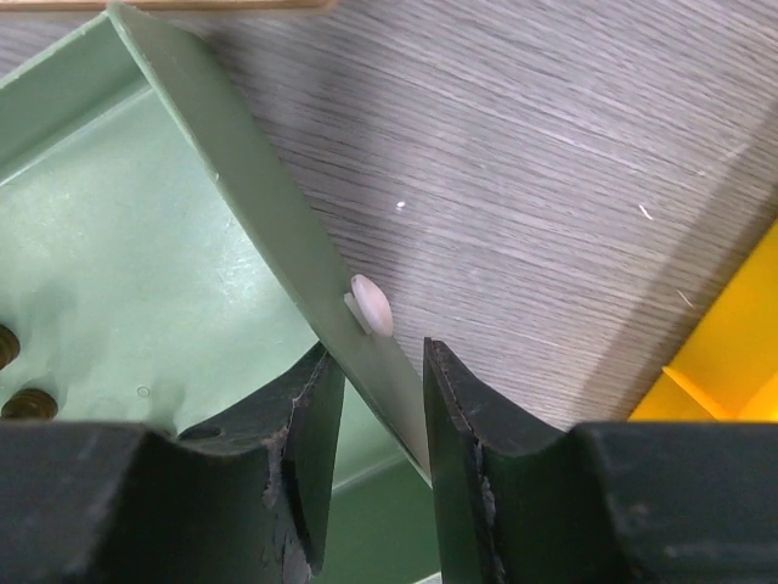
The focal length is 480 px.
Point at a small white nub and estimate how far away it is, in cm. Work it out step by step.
Pixel: (366, 301)
Opposite edges: (351, 279), (390, 335)
Apparent size = sqrt((390 - 351)**2 + (335 - 279)**2) = 68 px
Real size ~ 2.2 cm
Distance = focal length * real size / apparent size = 480 * 2.2 / 68 = 15.5 cm
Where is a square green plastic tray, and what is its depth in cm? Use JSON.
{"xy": [172, 270], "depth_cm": 16.4}
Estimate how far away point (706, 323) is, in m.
0.200
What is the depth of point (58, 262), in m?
0.159
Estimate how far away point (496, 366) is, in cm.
20.4
